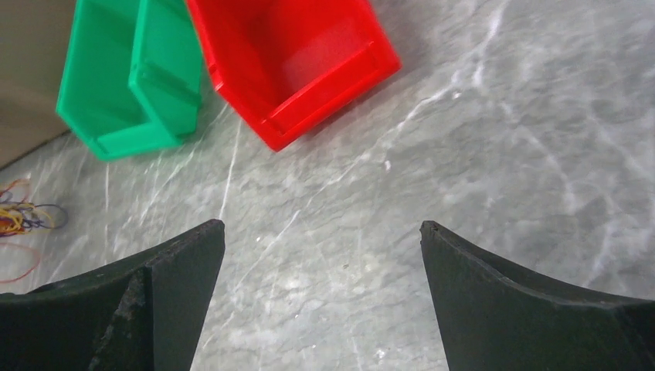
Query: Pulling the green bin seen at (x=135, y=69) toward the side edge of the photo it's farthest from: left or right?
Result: Right
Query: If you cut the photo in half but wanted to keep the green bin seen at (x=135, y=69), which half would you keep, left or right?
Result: Left
